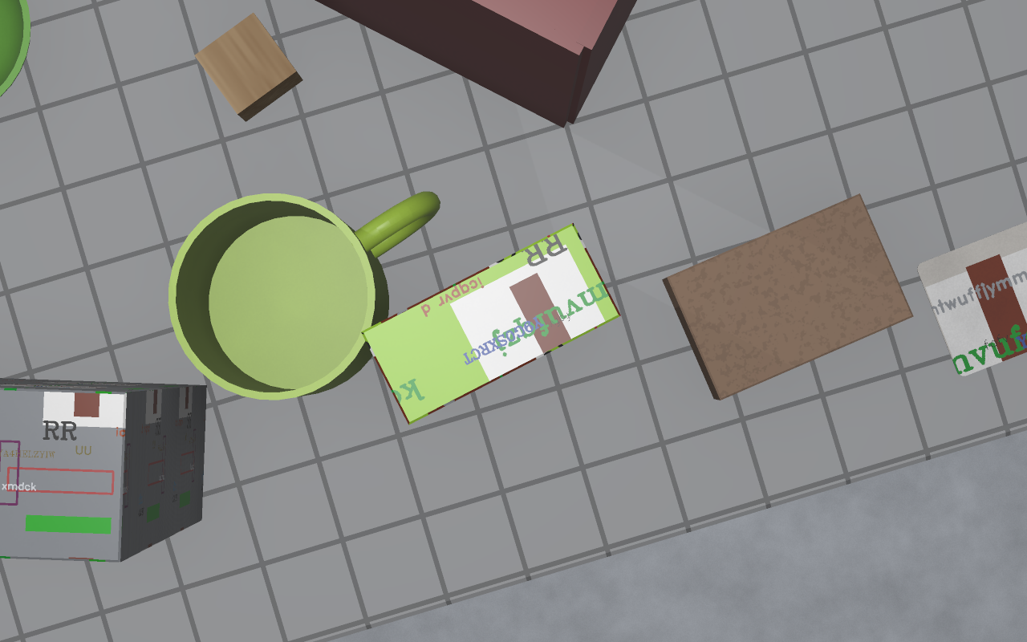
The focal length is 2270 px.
dist the point at 1003,258 to the point at 303,367 (mm)? Digits only.

315

Estimate, in the real 3D scene, the distance from the block located at 249,67 to the mug located at 285,292. (Unit: mm) Digits only.

101

Check the photo: how much farther is the point at 289,230 than the box located at 490,323 (mm)? Digits only.

189

Work out how far the block located at 249,67 is from the camera's viewpoint. (Unit: mm) Digits only.

979

How much distance separates the camera from the mug located at 285,292 (mm)? Digits only.

1005

The point at 416,212 is how far from the camera (mm)? Digits only.

926

What's the range from the camera to the point at 1003,258 (mm)? Digits only.

1009

